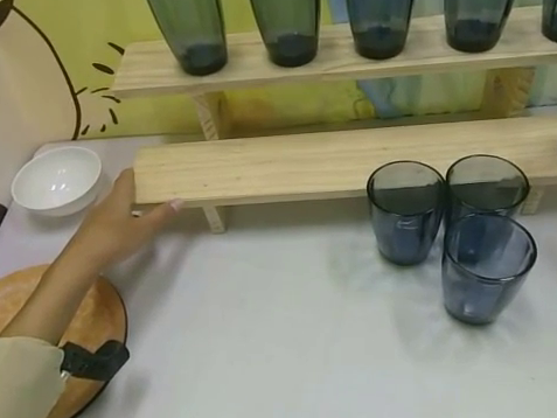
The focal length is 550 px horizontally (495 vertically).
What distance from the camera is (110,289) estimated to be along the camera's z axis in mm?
622

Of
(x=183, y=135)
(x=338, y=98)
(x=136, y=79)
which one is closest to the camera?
(x=136, y=79)

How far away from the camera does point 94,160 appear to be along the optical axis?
0.700m

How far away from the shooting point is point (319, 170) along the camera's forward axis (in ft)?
2.006

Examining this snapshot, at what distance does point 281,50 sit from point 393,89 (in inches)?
8.74

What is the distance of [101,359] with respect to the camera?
0.492m

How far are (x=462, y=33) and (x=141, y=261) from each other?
1.498 ft

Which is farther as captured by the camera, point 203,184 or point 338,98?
point 338,98

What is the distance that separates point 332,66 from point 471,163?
179mm

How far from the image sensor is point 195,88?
0.592 metres

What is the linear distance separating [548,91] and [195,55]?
48.8cm

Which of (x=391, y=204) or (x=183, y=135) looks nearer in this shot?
(x=391, y=204)

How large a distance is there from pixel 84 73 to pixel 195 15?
23.1 cm

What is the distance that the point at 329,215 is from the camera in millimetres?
667

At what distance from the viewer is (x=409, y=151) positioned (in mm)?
610

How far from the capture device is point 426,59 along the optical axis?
560 mm

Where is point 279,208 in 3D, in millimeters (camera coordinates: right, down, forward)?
(2, -1, 675)

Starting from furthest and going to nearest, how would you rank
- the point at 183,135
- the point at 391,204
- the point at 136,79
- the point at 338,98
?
the point at 183,135 > the point at 338,98 > the point at 136,79 > the point at 391,204

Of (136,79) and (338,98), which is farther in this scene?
(338,98)

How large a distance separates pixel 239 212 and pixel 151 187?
0.114 m

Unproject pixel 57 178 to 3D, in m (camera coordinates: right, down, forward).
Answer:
(-0.284, -0.044, 0.708)

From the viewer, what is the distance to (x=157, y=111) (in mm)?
756

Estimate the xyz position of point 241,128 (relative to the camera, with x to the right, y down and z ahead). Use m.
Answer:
(-0.055, -0.131, 0.793)
